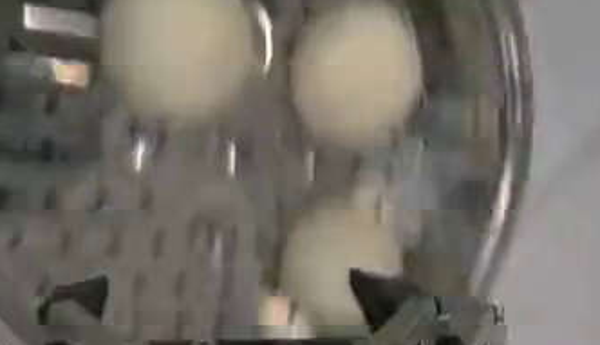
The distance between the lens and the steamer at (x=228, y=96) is 27.1 cm.
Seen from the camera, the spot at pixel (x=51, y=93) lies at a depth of 26.3 cm.
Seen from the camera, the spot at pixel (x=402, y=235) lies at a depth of 37.1 cm.
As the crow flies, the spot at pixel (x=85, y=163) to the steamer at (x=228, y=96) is 7.8 cm.
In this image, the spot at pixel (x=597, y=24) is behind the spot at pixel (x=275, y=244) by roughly 36.2 cm.
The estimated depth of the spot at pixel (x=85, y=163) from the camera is 27.8 cm.
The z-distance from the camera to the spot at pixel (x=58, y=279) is 28.1 cm.
